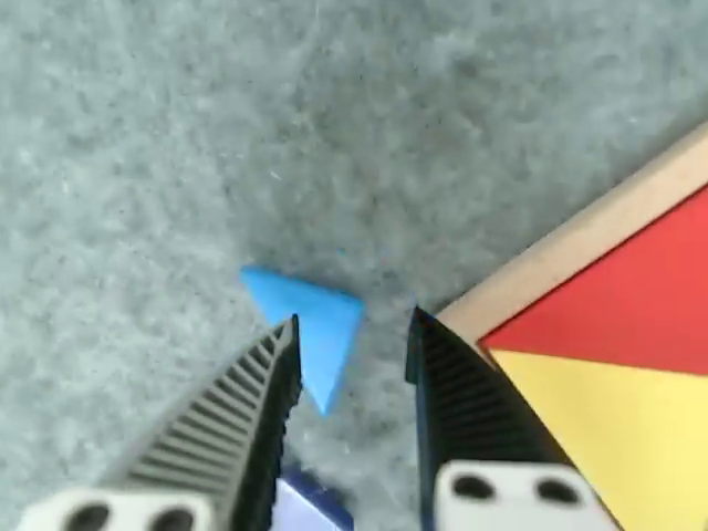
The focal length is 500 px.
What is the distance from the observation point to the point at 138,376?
0.485 feet

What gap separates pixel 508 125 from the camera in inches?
5.20

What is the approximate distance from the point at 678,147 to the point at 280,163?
102 mm

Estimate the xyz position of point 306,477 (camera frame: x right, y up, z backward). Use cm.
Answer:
(-1.1, -6.5, -15.2)

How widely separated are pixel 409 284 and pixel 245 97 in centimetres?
6.7

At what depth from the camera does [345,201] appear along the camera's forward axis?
13.7cm

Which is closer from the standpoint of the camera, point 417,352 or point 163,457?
point 163,457

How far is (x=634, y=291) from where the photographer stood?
12.5 centimetres

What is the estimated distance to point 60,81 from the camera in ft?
0.44

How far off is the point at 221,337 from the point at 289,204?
4.3 centimetres

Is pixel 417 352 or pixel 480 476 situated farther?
pixel 417 352

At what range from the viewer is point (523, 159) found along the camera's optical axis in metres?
0.13

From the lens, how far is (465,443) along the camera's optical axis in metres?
0.09

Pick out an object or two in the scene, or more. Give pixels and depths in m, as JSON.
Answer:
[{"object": "small blue triangle", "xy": [312, 318], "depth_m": 0.137}]

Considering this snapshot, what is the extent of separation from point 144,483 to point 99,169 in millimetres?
92

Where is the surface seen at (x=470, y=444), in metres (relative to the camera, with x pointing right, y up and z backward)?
(0.022, -0.031, -0.085)

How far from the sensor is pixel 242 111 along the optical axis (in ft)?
0.44
